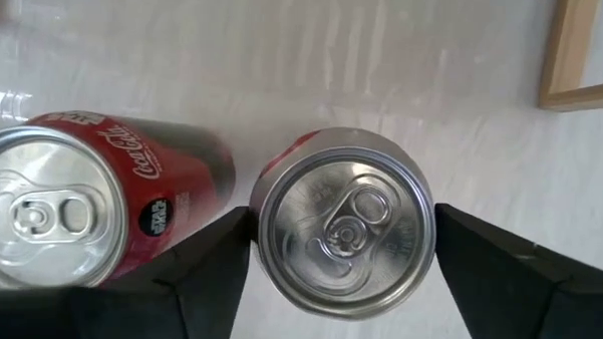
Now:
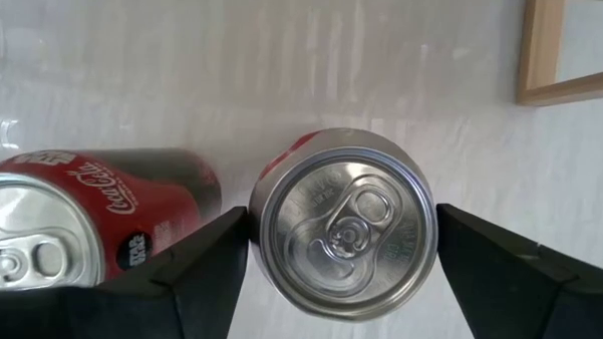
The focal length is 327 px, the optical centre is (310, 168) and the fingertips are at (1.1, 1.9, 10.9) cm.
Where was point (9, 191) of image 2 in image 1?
[41, 145]
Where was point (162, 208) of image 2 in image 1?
[183, 178]
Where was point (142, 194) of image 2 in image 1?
[166, 162]
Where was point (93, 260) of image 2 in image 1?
[117, 220]
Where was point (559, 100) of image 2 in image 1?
[581, 106]
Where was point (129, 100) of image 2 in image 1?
[148, 76]
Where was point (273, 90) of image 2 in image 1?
[291, 80]
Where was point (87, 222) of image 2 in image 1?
[116, 183]
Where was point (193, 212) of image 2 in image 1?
[209, 187]
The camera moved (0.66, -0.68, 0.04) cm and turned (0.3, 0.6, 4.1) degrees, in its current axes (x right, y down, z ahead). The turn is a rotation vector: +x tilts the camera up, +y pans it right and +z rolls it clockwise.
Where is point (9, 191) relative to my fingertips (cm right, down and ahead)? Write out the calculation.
Match in image 1: (41, 145)
Lens distortion: small
Without the rotation = (41, 145) rotated by (-0.3, -0.6, -4.1) degrees = (34, 166)
Shift in x = 34 − 9 = 25 px
Pixels from centre = 34 − 310 = -276 px
Depth = (focal length × move right − pixels from centre × move ahead) ÷ shift = (327 × 0.66 − (-276) × 0.04) ÷ 25 = (215.82 − (-11.04)) ÷ 25 = 226.86 ÷ 25 = 9.1 cm
Right of the camera = (x − centre x) × depth ÷ focal length = (9 − 310) × 9.1 ÷ 327 = -8.4 cm
Down from the camera = (y − centre y) × depth ÷ focal length = (191 − 168) × 9.1 ÷ 327 = 0.6 cm
Offset = (right, down, depth) − fingertips = (-8.4, 0.6, 9.1) − (1.1, 1.9, 10.9) = (-9.5, -1.3, -1.8) cm
Would closing now pinch that exact spot? no
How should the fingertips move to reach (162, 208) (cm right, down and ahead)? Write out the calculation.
Match in image 1: (183, 178)
Lens distortion: small
Without the rotation = (183, 178) rotated by (-0.3, -0.6, -4.1) degrees = (180, 189)
Shift in y = 189 − 208 = -19 px
Pixels from centre = 189 − 168 = 21 px
Depth = (focal length × move down − pixels from centre × move ahead) ÷ shift = (327 × (-0.68) − 21 × 0.04) ÷ (-19) = (-222.36 − 0.84) ÷ (-19) = -223.2 ÷ (-19) = 11.7 cm
Right of the camera = (x − centre x) × depth ÷ focal length = (162 − 310) × 11.7 ÷ 327 = -5.3 cm
Down from the camera = (y − centre y) × depth ÷ focal length = (208 − 168) × 11.7 ÷ 327 = 1.4 cm
Offset = (right, down, depth) − fingertips = (-5.3, 1.4, 11.7) − (1.1, 1.9, 10.9) = (-6.4, -0.5, 0.8) cm
Would closing now pinch that exact spot? no
